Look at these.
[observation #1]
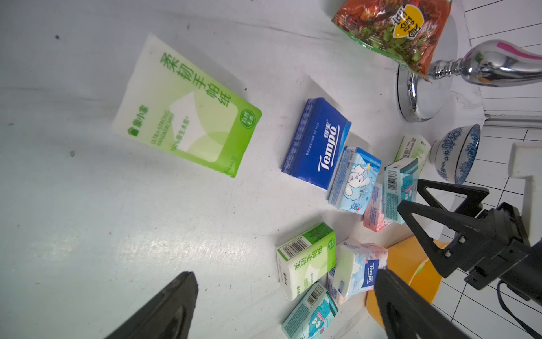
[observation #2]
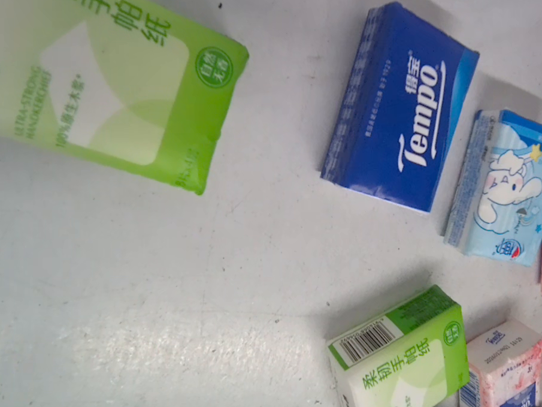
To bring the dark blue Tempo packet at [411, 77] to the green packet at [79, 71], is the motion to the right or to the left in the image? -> left
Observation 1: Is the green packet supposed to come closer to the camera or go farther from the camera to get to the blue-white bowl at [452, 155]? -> farther
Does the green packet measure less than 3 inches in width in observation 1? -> yes
